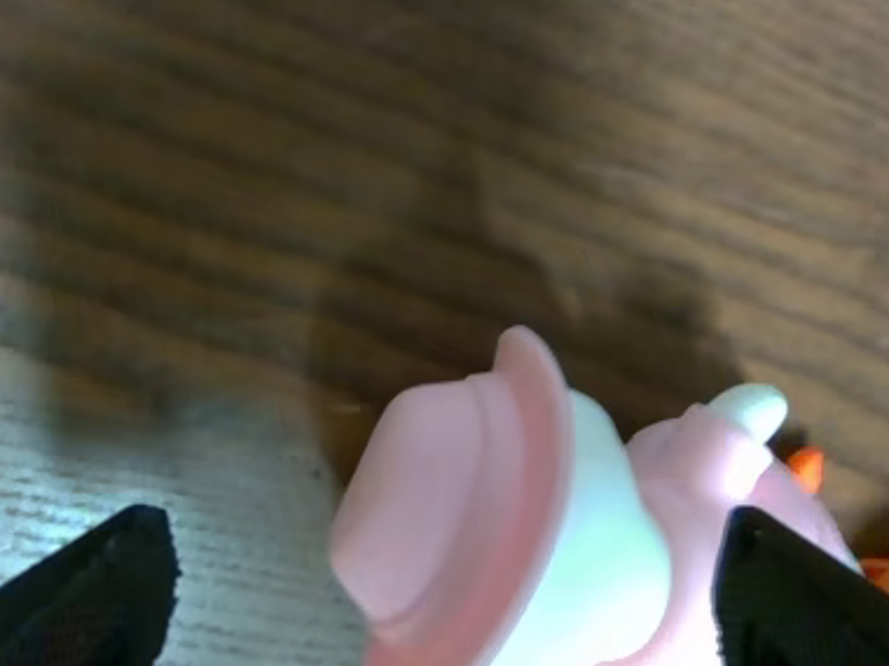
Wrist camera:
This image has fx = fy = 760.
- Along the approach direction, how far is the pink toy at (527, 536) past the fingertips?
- 8 mm
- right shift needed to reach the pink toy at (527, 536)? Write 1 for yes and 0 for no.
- 1
